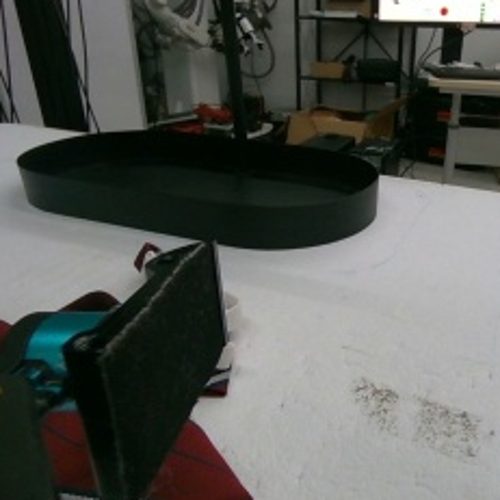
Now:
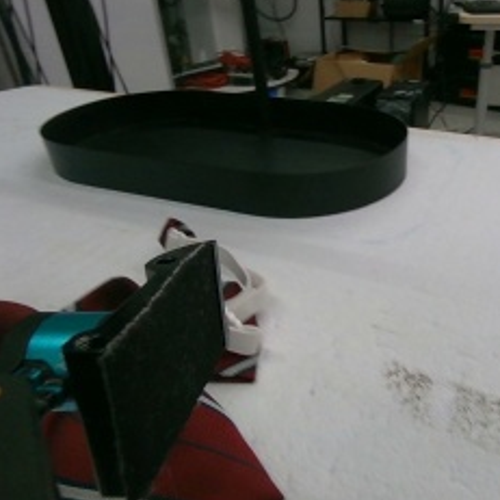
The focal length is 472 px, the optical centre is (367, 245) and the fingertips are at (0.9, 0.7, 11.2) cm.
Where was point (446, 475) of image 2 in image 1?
[411, 479]
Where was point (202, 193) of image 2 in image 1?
[178, 224]
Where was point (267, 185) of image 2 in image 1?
[243, 216]
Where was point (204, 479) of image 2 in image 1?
[175, 482]
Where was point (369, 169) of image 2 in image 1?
[341, 205]
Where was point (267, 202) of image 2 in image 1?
[242, 234]
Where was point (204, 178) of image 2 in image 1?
[182, 209]
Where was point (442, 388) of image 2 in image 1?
[408, 402]
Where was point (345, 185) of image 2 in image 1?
[318, 219]
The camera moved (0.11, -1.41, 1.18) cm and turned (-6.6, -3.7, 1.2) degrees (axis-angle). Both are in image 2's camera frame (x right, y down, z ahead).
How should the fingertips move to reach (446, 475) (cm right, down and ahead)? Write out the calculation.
Match in image 1: (411, 479)
Lens distortion: small
Without the rotation = (411, 479) rotated by (6.6, 3.7, -1.2) degrees = (443, 415)
Disparity in y = 415 - 475 = -60 px
Pixels from centre = 415 - 245 = 170 px
Depth = (focal length · move down - pixels from centre · move ahead) / disparity = (472 · (-1.41) - 170 · 1.18) / (-60) = (-665.52 - 200.6) / (-60) = -866.12 / (-60) = 14.4 cm
Right of the camera = (x - centre x) · depth / focal length = (446 - 367) · 14.4 / 472 = 2.4 cm
Down from the camera = (y - centre y) · depth / focal length = (475 - 245) · 14.4 / 472 = 7.0 cm
From the fingertips = (right, down, depth) - fingertips = (2.4, 7.0, 14.4) - (0.9, 0.7, 11.2) = (1.5, 6.3, 3.2) cm
Between the fingers? no
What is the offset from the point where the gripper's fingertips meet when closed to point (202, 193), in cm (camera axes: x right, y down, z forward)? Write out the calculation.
Match in image 1: (178, 224)
Lens distortion: small
Without the rotation = (178, 224) rotated by (6.6, 3.7, -1.2) degrees = (210, 174)
Disparity in y = 174 - 193 = -19 px
Pixels from centre = 174 - 245 = -71 px
Depth = (focal length · move down - pixels from centre · move ahead) / disparity = (472 · (-1.41) - (-71) · 1.18) / (-19) = (-665.52 - (-83.78)) / (-19) = -581.74 / (-19) = 30.6 cm
Right of the camera = (x - centre x) · depth / focal length = (202 - 367) · 30.6 / 472 = -10.7 cm
Down from the camera = (y - centre y) · depth / focal length = (193 - 245) · 30.6 / 472 = -3.4 cm
From the fingertips = (right, down, depth) - fingertips = (-10.7, -3.4, 30.6) - (0.9, 0.7, 11.2) = (-11.6, -4.1, 19.4) cm
Between the fingers? no
